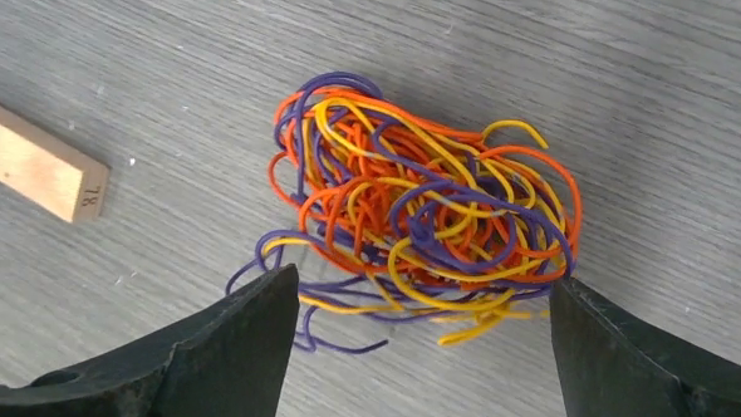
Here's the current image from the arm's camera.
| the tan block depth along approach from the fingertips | 3.1 inches |
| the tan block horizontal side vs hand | left |
